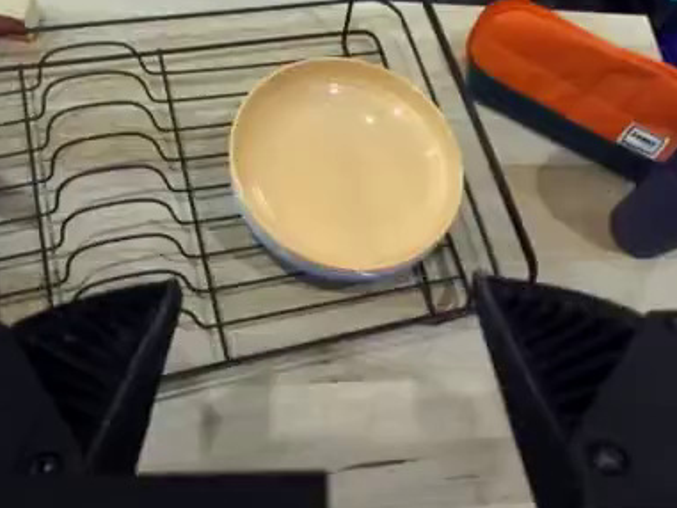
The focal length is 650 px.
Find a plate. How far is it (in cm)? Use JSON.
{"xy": [347, 160], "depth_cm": 49.8}
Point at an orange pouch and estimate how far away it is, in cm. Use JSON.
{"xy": [603, 98], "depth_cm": 54.0}
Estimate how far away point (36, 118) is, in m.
0.511
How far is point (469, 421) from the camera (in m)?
0.479
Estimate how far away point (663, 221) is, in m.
0.498
